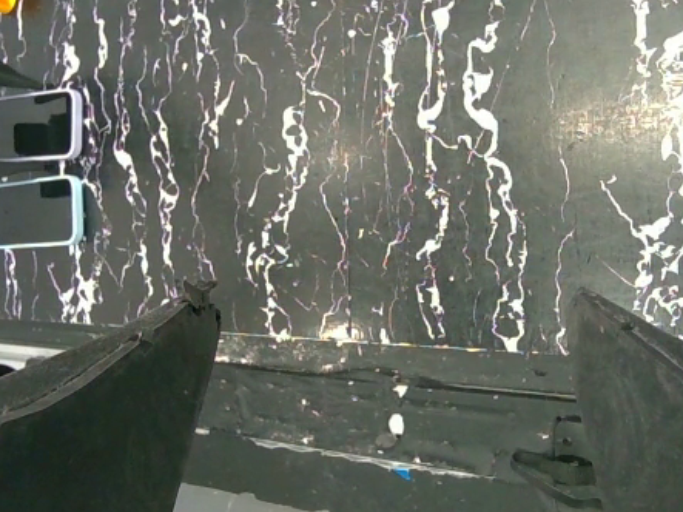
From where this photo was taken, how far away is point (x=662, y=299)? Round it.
38 cm
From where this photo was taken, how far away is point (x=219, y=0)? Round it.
57 cm
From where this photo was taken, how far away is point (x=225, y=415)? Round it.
59 cm
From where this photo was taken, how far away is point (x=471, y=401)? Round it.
46 cm
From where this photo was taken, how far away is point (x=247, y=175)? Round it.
56 cm
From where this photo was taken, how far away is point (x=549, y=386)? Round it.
43 cm
